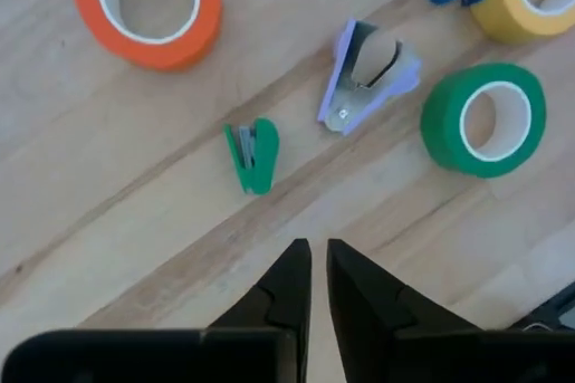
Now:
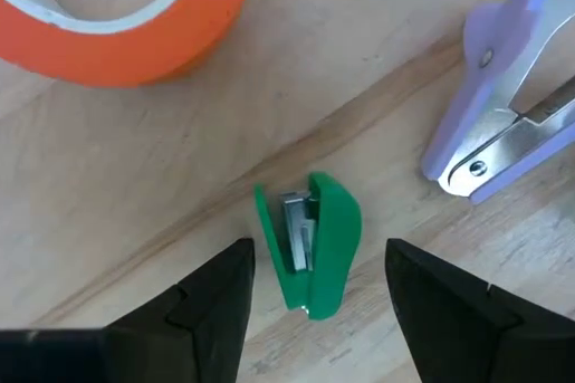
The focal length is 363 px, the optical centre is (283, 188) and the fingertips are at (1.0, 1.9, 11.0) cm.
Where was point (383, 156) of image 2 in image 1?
[297, 111]
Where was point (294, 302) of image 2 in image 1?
[246, 183]
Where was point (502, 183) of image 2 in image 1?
[358, 121]
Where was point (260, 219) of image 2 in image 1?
[228, 142]
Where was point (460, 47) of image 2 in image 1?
[332, 52]
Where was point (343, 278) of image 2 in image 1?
[271, 168]
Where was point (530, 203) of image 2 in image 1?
[389, 142]
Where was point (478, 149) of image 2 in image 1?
[342, 103]
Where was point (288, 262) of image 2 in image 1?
[242, 163]
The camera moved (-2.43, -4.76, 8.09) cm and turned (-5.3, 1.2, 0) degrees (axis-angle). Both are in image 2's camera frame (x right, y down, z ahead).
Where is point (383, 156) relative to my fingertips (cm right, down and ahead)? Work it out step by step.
In image 1: (297, 111)
Lens distortion: small
Corrected for the turn = (297, 111) rotated by (5.3, -1.2, 0) degrees = (290, 75)
Disparity in x = 290 − 383 = -93 px
Pixels from centre = 290 − 283 = 7 px
Depth = (focal length × move right − pixels from centre × move ahead) ÷ disparity = (363 × (-2.43) − 7 × 8.09) ÷ (-93) = (-882.09 − 56.63) ÷ (-93) = -938.72 ÷ (-93) = 10.1 cm
Right of the camera = (x − centre x) × depth ÷ focal length = (383 − 283) × 10.1 ÷ 363 = 2.8 cm
Down from the camera = (y − centre y) × depth ÷ focal length = (156 − 188) × 10.1 ÷ 363 = -0.9 cm
From the fingertips = (right, down, depth) − fingertips = (2.8, -0.9, 10.1) − (1.0, 1.9, 11.0) = (1.8, -2.8, -0.9) cm
Between the fingers? no
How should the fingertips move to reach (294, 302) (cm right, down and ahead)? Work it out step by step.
In image 1: (246, 183)
Lens distortion: small
Corrected for the turn = (246, 183) rotated by (5.3, -1.2, 0) degrees = (238, 149)
Disparity in y = 149 − 302 = -153 px
Pixels from centre = 149 − 188 = -39 px
Depth = (focal length × move down − pixels from centre × move ahead) ÷ disparity = (363 × (-4.76) − (-39) × 8.09) ÷ (-153) = (-1727.88 − (-315.51)) ÷ (-153) = -1412.37 ÷ (-153) = 9.2 cm
Right of the camera = (x − centre x) × depth ÷ focal length = (294 − 283) × 9.2 ÷ 363 = 0.3 cm
Down from the camera = (y − centre y) × depth ÷ focal length = (302 − 188) × 9.2 ÷ 363 = 2.9 cm
From the fingertips = (right, down, depth) − fingertips = (0.3, 2.9, 9.2) − (1.0, 1.9, 11.0) = (-0.7, 1.0, -1.8) cm
Between the fingers? yes
